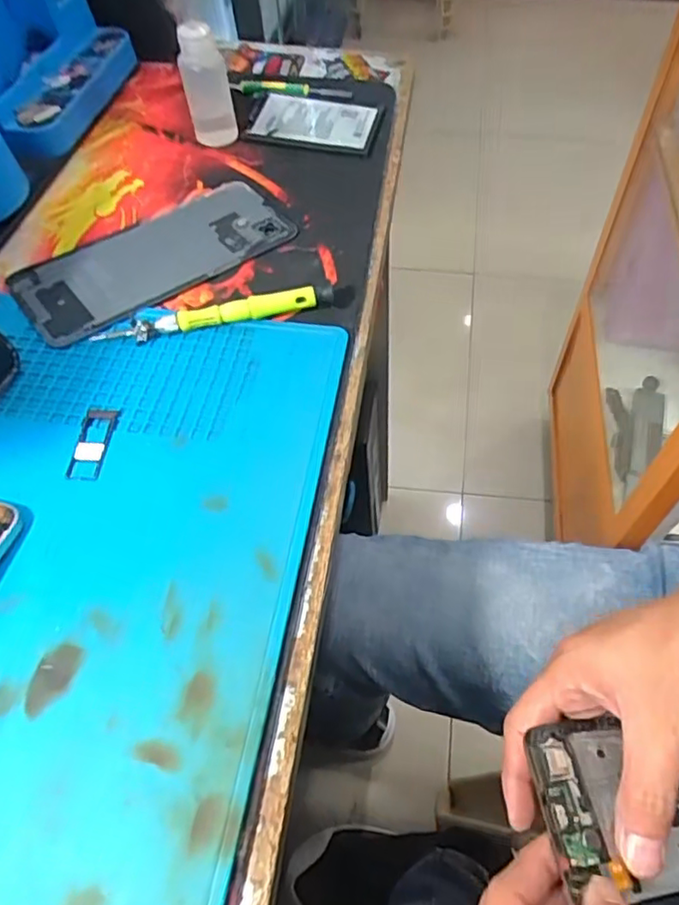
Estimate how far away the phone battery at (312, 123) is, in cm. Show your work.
Endpoints: (255, 116), (375, 132)
True span: about 9.0 cm
Apparent span = sqrt((375 - 255)^2 + (132 - 116)^2) = 121 px
Focal length: about 600 px
Depth = focal length * true span / apparent span = 600 * 9.0 / 121 = 44.6 cm
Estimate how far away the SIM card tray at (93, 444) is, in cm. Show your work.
Endpoints: (105, 409), (79, 480)
True span: about 3.6 cm
Apparent span = sqrt((105 - 79)^2 + (480 - 409)^2) = 76 px
Depth = focal length * true span / apparent span = 600 * 3.6 / 76 = 28.4 cm
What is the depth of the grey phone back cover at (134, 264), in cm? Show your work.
Endpoints: (23, 314), (273, 205)
True span: about 16.7 cm
Apparent span = sqrt((273 - 23)^2 + (314 - 205)^2) = 273 px
Depth = focal length * true span / apparent span = 600 * 16.7 / 273 = 36.7 cm
